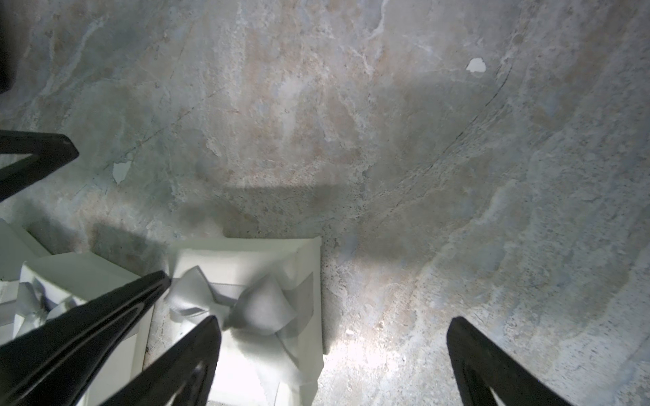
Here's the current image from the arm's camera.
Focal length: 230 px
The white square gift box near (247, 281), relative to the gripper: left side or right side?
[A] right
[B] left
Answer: B
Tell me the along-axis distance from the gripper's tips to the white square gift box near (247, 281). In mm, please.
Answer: 14 mm.
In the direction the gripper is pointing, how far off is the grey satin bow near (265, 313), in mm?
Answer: 6 mm.
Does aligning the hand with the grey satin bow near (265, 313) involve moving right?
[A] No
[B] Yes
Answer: A
